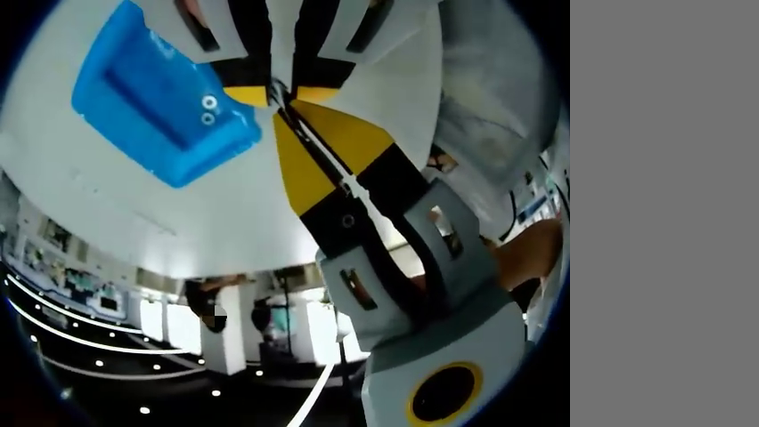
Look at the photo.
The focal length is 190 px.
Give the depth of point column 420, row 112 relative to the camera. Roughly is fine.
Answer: Somewhere near 18 centimetres.
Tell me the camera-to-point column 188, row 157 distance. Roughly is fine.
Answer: It's roughly 20 centimetres from the lens.
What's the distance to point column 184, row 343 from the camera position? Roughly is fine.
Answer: Close to 304 centimetres.
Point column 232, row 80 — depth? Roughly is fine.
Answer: Approximately 7 centimetres.
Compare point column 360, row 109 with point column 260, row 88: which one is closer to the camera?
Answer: point column 260, row 88
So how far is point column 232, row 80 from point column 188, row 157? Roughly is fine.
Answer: 16 centimetres or so.
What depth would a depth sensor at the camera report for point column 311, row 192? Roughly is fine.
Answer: Depth: 7 centimetres.
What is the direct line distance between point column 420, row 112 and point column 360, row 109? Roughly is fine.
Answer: They're about 10 centimetres apart.
